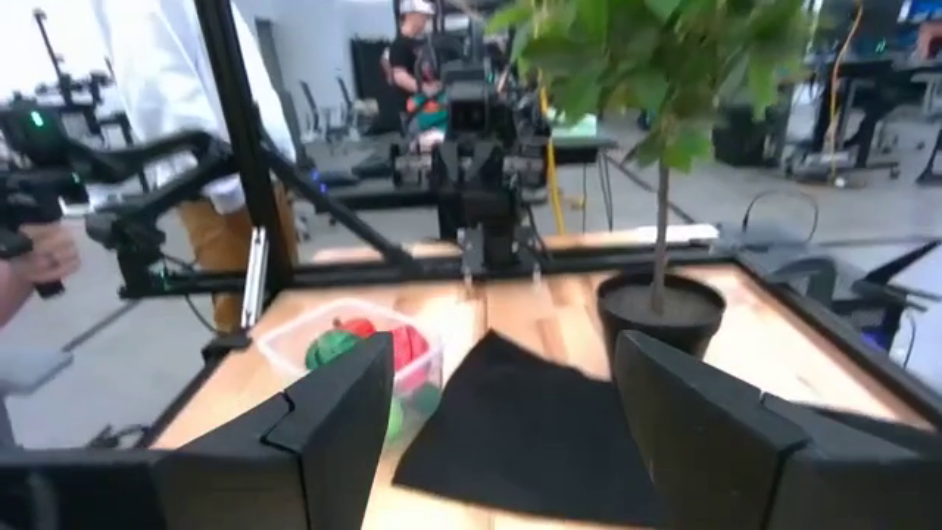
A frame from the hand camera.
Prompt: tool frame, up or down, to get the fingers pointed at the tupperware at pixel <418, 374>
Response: down

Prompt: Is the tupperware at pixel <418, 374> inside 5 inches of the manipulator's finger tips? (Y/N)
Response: N

